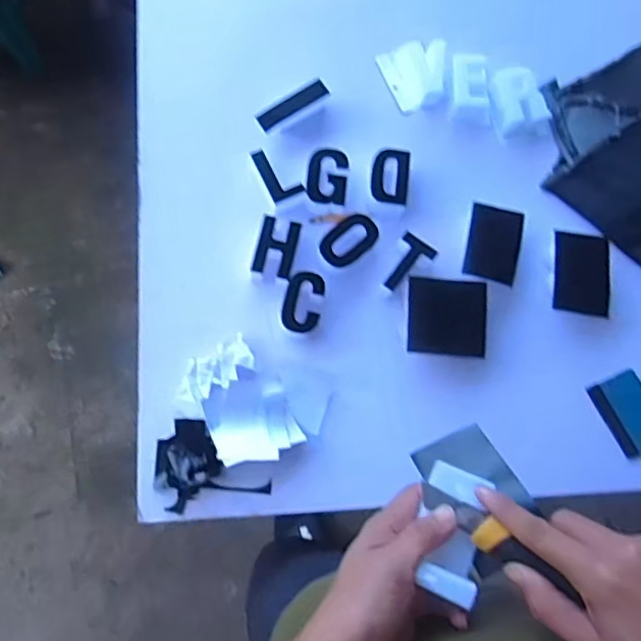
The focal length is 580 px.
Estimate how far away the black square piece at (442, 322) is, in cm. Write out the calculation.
Edges: (447, 279), (447, 357)
Real size ≈ 10.2 cm
Size in pixels = 357 - 279 = 78 px
Depth = focal length · real size / size in pixels = 580 · 10.2 / 78 = 75.8 cm
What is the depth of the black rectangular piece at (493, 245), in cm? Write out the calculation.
Edges: (500, 208), (487, 281)
Real size ≈ 10.0 cm
Size in pixels = √((500 - 487)² + (281 - 208)²) = 74 px
Depth = focal length · real size / size in pixels = 580 · 10.0 / 74 = 78.4 cm
